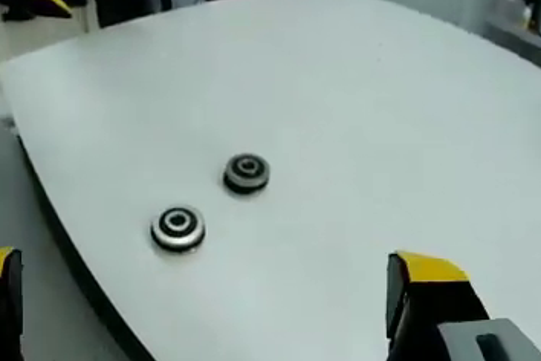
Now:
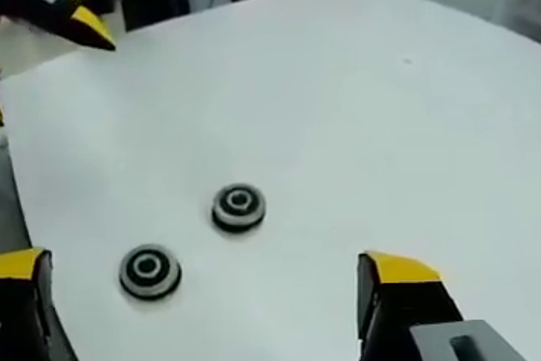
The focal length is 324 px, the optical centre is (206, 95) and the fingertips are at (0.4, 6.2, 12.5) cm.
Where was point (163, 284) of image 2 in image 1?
[191, 237]
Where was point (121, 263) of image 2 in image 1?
[153, 218]
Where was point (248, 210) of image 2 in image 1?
[256, 174]
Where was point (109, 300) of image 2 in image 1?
[141, 252]
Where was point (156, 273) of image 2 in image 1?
[186, 227]
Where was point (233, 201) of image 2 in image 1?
[243, 166]
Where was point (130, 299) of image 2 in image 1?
[161, 251]
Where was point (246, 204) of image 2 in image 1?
[254, 169]
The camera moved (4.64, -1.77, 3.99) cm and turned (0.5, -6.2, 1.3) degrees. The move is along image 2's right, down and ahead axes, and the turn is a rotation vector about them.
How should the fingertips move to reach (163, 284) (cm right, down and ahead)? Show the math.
Match in image 1: (191, 237)
Lens distortion: too large to triangulate
Depth ≈ 18.8 cm
Right of the camera ≈ -2.8 cm
Down from the camera ≈ 12.6 cm
From the fingertips = (right, down, depth) - fingertips = (-2.8, 12.6, 18.8) - (0.4, 6.2, 12.5) = (-3.2, 6.4, 6.3) cm
Is that point where the fingertips would close? no
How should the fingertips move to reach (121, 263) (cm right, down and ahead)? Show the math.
Match in image 1: (153, 218)
Lens distortion: too large to triangulate
Depth ≈ 20.2 cm
Right of the camera ≈ -6.0 cm
Down from the camera ≈ 11.9 cm
From the fingertips = (right, down, depth) - fingertips = (-6.0, 11.9, 20.2) - (0.4, 6.2, 12.5) = (-6.4, 5.7, 7.7) cm
Is that point where the fingertips would close? no
